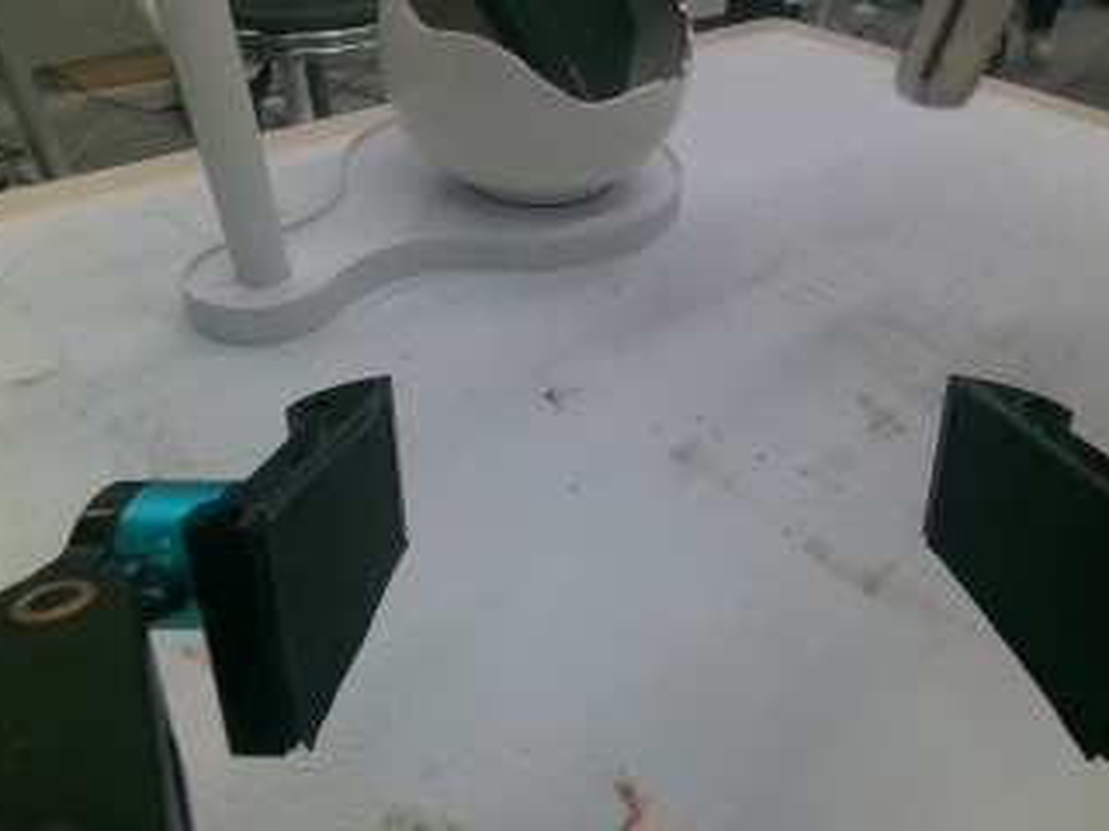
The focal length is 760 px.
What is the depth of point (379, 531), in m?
0.09
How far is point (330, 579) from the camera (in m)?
0.08
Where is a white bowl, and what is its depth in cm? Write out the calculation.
Pixel: (535, 147)
Edges: (393, 102), (680, 102)
Apparent size = 680 - 393 = 287 px
Physical size ≈ 12.0 cm
Distance = focal length * physical size / apparent size = 760 * 12.0 / 287 = 31.8 cm
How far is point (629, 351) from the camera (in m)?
0.29
